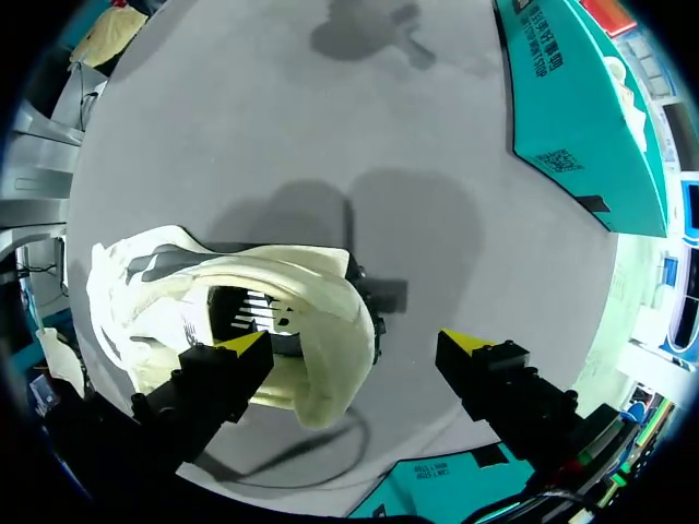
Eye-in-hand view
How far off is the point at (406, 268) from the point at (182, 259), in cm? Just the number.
16.5
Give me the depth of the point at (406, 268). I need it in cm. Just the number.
18.7
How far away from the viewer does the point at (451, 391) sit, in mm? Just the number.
204
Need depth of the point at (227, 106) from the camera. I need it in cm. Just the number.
16.1
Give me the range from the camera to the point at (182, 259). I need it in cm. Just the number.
11.3
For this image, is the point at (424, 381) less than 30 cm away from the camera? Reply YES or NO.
YES
